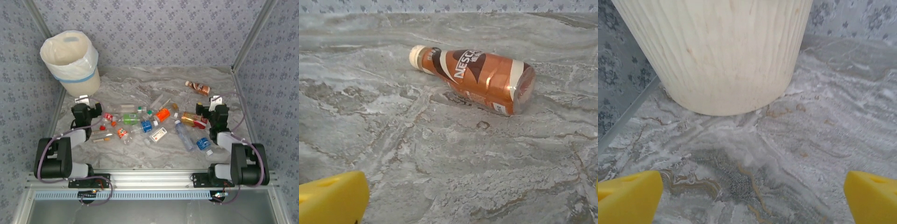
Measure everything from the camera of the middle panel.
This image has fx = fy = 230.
### How far are the tips of the gripper jaws from the brown bottle located at x=473, y=81?
A: 4.5 centimeters B: 9.9 centimeters C: 6.7 centimeters D: 14.8 centimeters
D: 14.8 centimeters

